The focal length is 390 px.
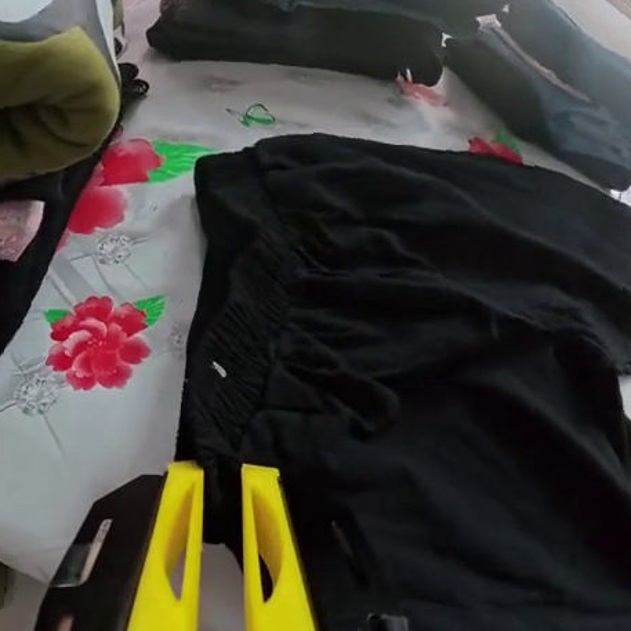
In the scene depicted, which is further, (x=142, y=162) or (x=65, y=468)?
(x=142, y=162)

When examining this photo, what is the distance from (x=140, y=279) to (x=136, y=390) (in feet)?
0.284

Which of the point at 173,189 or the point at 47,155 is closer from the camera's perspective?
the point at 47,155

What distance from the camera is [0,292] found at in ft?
0.668

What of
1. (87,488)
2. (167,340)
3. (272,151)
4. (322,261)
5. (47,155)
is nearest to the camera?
(47,155)

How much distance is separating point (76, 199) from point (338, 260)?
0.701 ft

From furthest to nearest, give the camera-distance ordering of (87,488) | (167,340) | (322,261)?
1. (322,261)
2. (167,340)
3. (87,488)

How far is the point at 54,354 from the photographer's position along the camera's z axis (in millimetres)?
222

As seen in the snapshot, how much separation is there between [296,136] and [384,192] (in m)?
0.098

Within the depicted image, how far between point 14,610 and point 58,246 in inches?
38.26

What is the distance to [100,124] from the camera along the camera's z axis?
13.6 cm

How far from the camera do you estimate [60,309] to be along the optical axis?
242mm

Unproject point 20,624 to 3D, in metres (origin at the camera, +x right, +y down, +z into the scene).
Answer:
(-0.726, 0.709, 0.542)

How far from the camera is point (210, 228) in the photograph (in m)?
0.295

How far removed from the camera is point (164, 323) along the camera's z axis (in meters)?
0.253

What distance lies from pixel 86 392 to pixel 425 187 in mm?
317

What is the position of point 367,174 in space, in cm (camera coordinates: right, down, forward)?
(4.7, -12.2, 33.9)

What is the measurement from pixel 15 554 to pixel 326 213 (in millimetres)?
330

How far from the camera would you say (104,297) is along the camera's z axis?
0.833 feet

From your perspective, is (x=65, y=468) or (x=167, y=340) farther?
(x=167, y=340)

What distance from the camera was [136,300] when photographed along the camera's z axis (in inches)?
10.15

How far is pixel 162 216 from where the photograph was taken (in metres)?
0.300

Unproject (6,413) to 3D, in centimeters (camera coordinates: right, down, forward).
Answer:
(-19.5, 4.7, 19.1)
